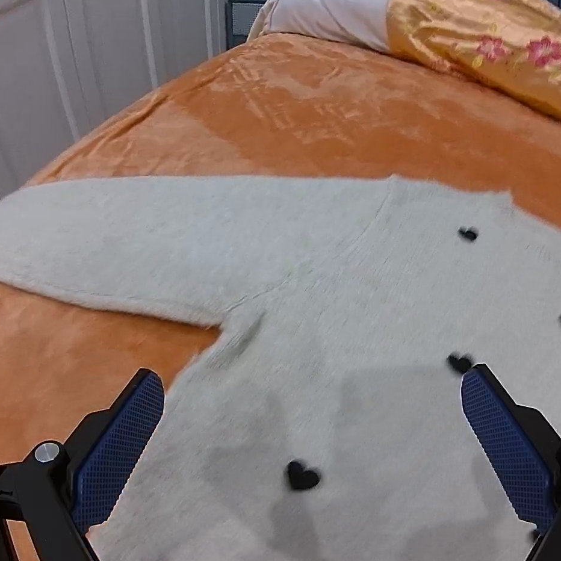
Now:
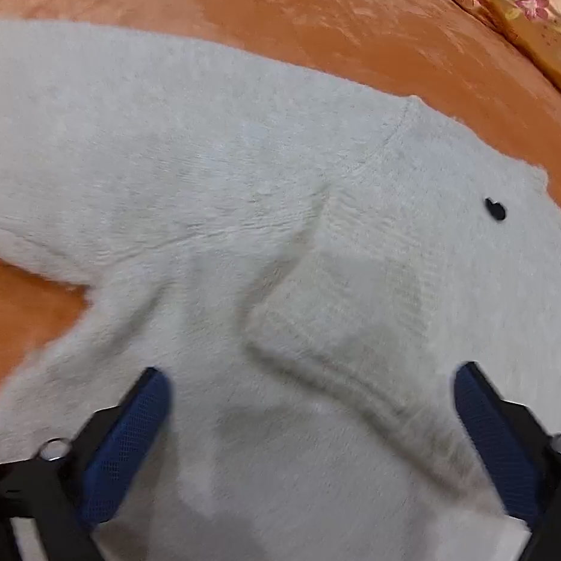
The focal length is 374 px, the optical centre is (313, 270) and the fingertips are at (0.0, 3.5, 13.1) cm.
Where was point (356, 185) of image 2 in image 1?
[363, 244]
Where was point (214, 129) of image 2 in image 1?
[270, 231]
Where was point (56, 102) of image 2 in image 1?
[167, 230]
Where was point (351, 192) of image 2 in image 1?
[360, 249]
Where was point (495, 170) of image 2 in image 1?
[466, 206]
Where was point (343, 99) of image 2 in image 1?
[345, 192]
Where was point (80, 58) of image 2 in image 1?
[170, 199]
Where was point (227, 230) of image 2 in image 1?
[291, 283]
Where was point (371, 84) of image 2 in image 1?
[364, 175]
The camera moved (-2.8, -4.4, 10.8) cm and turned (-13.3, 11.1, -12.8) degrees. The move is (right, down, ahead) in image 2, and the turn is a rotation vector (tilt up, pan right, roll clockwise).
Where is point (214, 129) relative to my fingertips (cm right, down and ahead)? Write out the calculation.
In image 1: (270, 231)
Lens distortion: too large to triangulate
Depth: about 16.4 cm
Right of the camera: about -4.7 cm
Down from the camera: about -6.7 cm
Offset = (right, down, depth) - fingertips = (-4.7, -6.7, 16.4) - (0.0, 3.5, 13.1) = (-4.7, -10.2, 3.3) cm
Would closing now pinch that exact spot? no
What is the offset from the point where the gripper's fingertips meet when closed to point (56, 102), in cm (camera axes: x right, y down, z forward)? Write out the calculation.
In image 1: (167, 230)
Lens distortion: too large to triangulate
Depth: about 13.9 cm
Right of the camera: about -12.8 cm
Down from the camera: about -8.3 cm
Offset = (right, down, depth) - fingertips = (-12.8, -8.3, 13.9) - (0.0, 3.5, 13.1) = (-12.8, -11.8, 0.8) cm
Would closing now pinch that exact spot? no
